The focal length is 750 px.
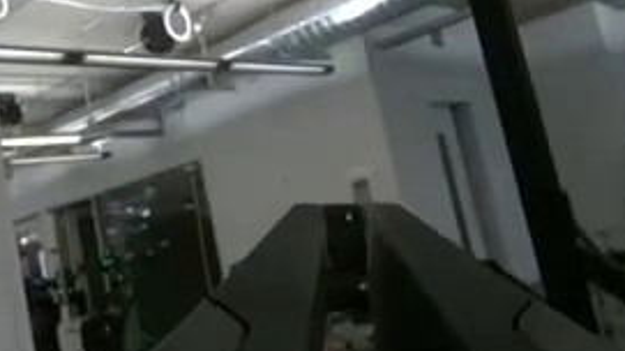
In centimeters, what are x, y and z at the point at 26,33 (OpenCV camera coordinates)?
(-193.4, -95.5, 492.4)

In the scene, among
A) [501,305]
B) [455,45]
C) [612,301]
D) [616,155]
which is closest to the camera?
[501,305]

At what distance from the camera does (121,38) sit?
5.180 metres

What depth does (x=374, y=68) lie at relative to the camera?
5.548 m

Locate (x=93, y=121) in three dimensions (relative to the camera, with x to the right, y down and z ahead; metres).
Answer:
(-1.630, -0.404, 5.501)

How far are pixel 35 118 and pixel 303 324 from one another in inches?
227.50

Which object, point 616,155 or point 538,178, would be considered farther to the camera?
point 616,155

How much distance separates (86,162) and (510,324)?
224.32 inches

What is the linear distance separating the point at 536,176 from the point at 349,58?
15.970ft

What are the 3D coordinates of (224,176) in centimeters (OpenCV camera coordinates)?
(-64.5, 0.3, 549.4)

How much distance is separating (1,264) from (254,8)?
9.585ft

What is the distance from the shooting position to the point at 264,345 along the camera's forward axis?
6.6 centimetres

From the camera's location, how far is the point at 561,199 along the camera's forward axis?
0.786m

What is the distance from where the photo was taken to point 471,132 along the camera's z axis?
565.3 cm

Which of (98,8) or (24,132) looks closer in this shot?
(98,8)

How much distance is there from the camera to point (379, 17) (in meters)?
5.189

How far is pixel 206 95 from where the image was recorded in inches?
220.02

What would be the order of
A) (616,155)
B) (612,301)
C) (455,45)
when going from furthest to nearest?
(455,45), (616,155), (612,301)

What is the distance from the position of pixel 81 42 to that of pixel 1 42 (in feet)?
1.752

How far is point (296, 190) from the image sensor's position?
5448 millimetres

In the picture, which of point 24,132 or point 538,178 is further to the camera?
point 24,132

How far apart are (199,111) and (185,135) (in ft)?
0.661

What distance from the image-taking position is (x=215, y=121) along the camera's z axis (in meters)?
5.558
